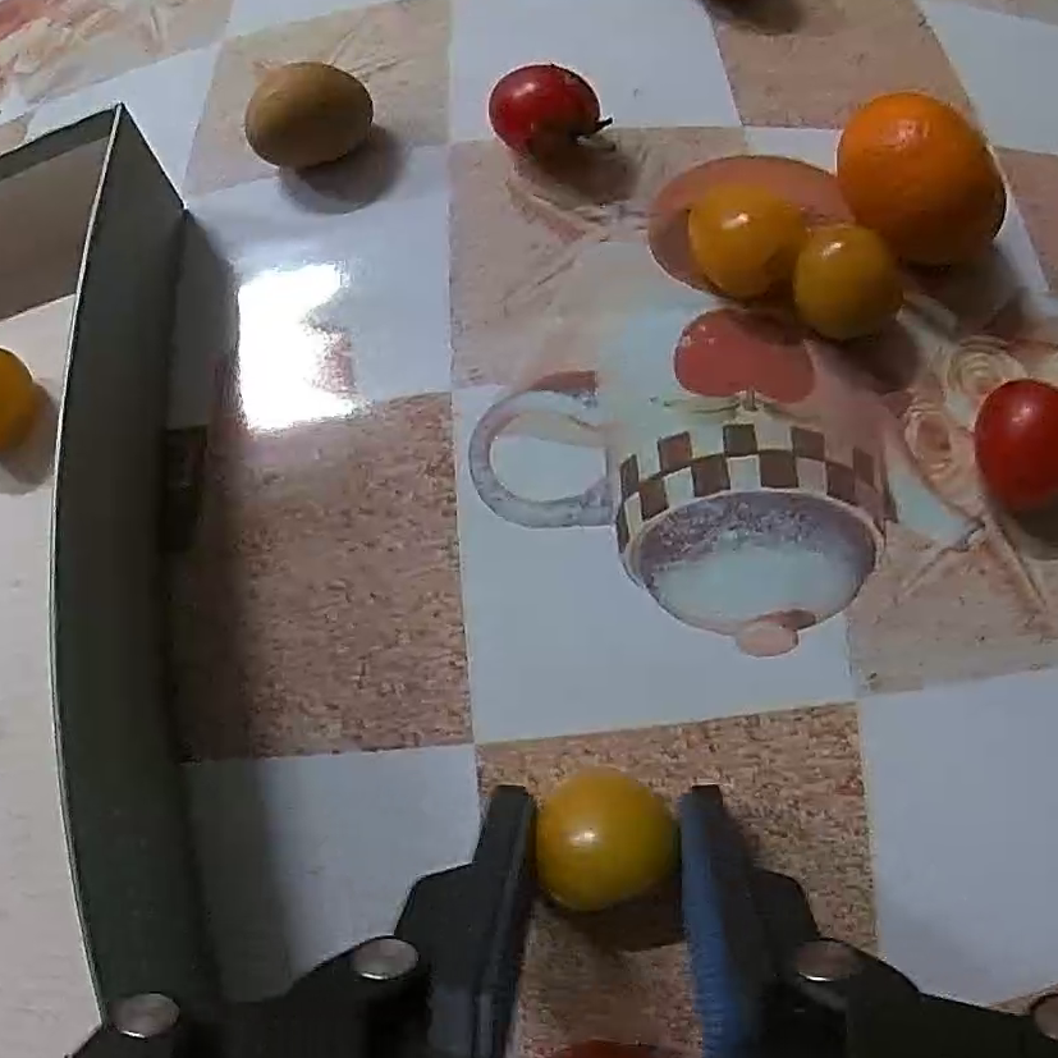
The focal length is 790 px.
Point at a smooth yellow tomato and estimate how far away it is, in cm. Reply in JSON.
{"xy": [603, 839], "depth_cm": 11.0}
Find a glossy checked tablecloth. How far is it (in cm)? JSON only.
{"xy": [343, 552], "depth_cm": 13.6}
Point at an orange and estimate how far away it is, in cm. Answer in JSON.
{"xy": [921, 178], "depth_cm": 12.1}
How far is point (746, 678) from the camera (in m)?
0.134
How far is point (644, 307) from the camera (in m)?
0.145
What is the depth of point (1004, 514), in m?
0.140
